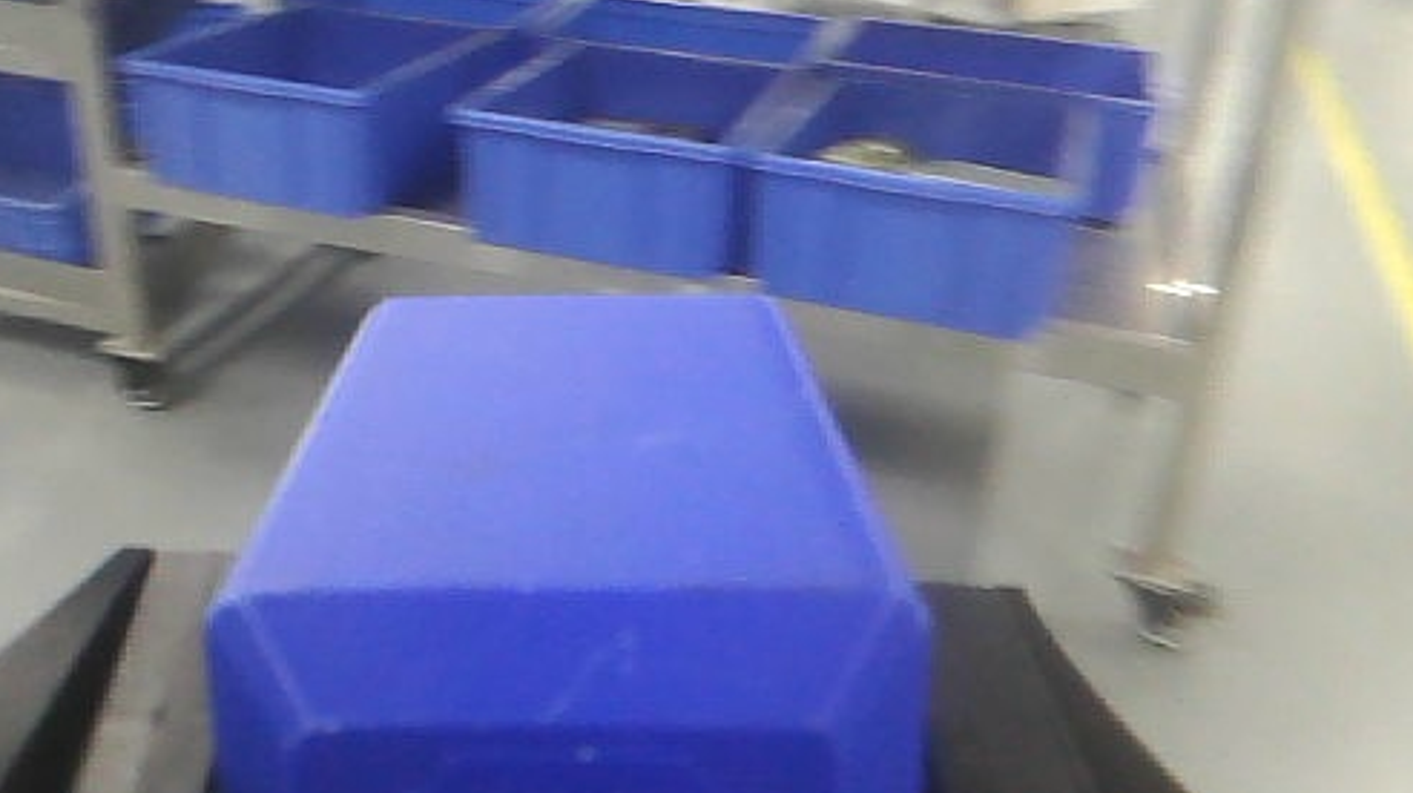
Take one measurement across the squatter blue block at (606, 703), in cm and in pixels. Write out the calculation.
Physical span ≈ 4.3 cm
Endpoints: (213, 703), (926, 703)
Span in pixels = 926 - 213 = 713 px
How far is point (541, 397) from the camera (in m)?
0.117
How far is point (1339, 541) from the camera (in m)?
1.916
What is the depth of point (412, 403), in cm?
11.5
